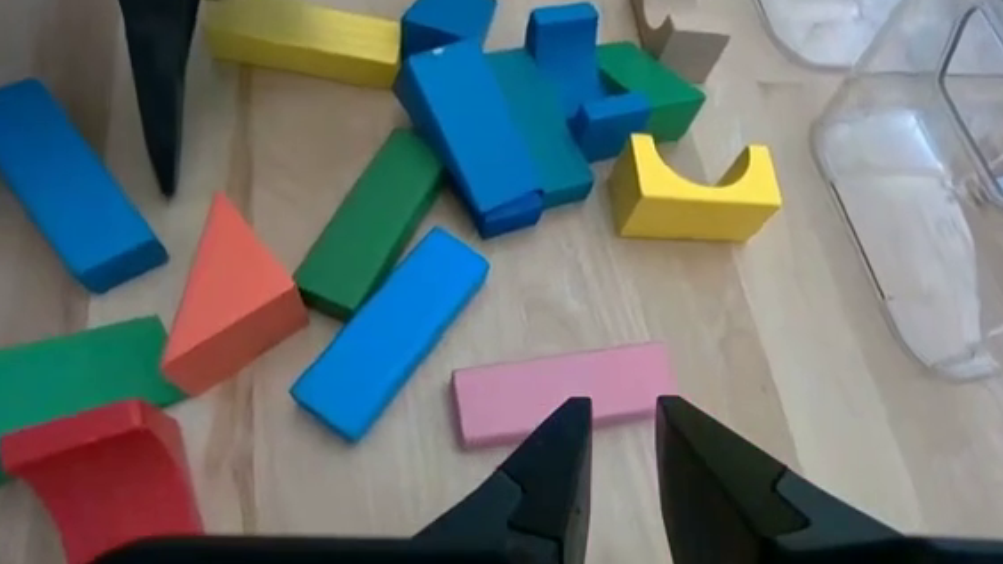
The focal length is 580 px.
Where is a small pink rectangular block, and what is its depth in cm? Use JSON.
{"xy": [511, 394], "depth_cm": 19.3}
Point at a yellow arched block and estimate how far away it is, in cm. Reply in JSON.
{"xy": [664, 207], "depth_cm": 22.3}
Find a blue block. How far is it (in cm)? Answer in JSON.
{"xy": [95, 228], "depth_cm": 18.2}
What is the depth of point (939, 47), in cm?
21.1
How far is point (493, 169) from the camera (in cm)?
21.4
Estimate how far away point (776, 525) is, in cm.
6.1
